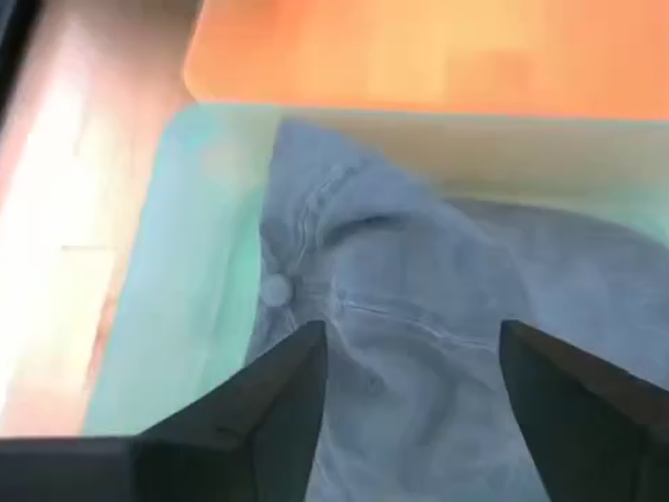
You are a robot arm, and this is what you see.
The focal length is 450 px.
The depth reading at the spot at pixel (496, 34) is 26.7cm.
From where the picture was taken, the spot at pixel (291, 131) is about 20.0cm away.
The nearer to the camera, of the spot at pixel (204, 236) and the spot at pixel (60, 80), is the spot at pixel (204, 236).
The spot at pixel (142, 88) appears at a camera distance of 31.2cm.
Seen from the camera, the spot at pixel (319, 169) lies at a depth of 18.7cm.
